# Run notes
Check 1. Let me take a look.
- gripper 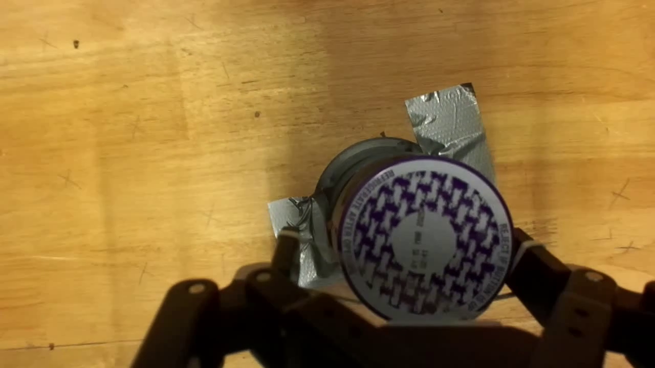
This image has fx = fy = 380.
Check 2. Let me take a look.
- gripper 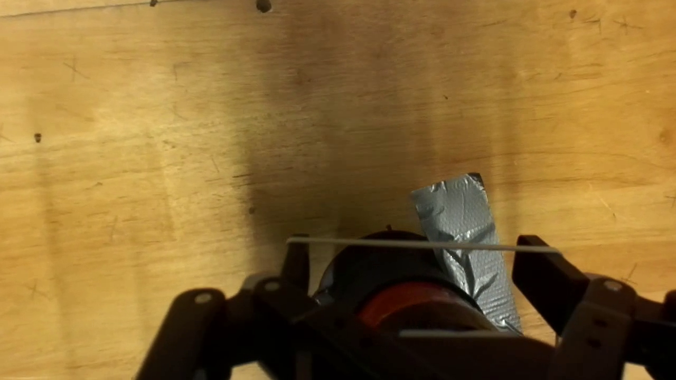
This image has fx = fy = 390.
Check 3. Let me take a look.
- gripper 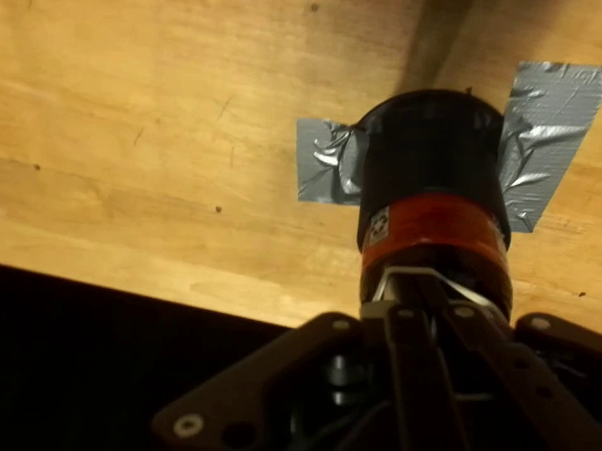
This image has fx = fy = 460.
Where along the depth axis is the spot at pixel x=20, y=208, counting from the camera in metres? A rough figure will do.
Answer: About 0.39m
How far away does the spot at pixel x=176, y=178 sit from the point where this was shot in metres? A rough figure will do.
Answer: About 0.33m
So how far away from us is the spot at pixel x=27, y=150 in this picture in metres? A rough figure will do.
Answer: About 0.34m
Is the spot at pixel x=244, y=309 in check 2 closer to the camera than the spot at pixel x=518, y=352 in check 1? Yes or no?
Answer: No
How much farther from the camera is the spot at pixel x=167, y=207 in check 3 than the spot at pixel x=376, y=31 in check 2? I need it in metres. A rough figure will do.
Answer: 0.11m
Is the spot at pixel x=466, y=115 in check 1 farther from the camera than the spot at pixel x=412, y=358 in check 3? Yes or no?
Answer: Yes
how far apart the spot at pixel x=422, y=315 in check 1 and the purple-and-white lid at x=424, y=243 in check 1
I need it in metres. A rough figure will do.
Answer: About 0.03m
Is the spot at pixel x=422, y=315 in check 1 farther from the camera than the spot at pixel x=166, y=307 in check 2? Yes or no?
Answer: No
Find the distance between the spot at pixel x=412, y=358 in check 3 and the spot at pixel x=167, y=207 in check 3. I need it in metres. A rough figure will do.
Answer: About 0.29m
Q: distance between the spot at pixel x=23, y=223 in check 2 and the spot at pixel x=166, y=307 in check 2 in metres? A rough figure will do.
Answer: About 0.11m
